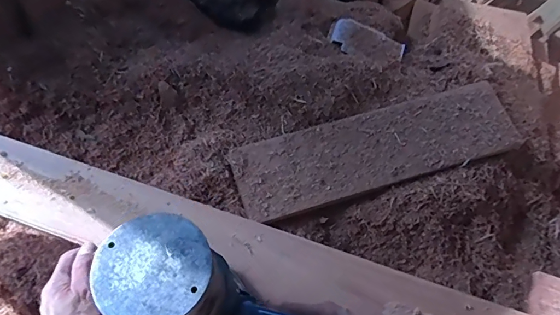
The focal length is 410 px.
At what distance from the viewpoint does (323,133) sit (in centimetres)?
94.7

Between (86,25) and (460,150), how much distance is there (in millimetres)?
957

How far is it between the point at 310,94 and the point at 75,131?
1.937ft

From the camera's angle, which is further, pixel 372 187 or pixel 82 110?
pixel 82 110

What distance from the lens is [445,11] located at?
1.239 metres

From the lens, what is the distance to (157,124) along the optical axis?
0.999 meters

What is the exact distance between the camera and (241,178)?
89.4cm

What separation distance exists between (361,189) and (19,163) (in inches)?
25.01

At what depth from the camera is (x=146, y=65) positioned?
1.003m

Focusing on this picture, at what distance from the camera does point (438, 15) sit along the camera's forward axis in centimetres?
126.7

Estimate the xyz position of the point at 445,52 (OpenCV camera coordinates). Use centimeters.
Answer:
(45.9, -29.2, 114.8)

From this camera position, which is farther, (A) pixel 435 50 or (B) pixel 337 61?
(A) pixel 435 50

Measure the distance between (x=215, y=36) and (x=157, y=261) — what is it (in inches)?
36.43

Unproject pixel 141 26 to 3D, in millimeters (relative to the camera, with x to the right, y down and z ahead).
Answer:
(-371, -352, 1110)

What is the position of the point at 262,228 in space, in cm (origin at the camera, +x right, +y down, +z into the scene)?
(-2.5, 10.2, 59.2)

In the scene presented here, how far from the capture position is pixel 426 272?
91.7 cm

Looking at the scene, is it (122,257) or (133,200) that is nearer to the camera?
(122,257)

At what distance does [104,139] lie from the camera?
1.014 meters

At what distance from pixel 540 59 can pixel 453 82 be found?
15.00 inches

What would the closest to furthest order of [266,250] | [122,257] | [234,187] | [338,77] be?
1. [122,257]
2. [266,250]
3. [234,187]
4. [338,77]

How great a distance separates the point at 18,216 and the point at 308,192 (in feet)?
1.723

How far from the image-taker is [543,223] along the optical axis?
3.287ft

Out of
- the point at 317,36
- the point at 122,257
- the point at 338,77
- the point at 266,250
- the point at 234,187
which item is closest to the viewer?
the point at 122,257
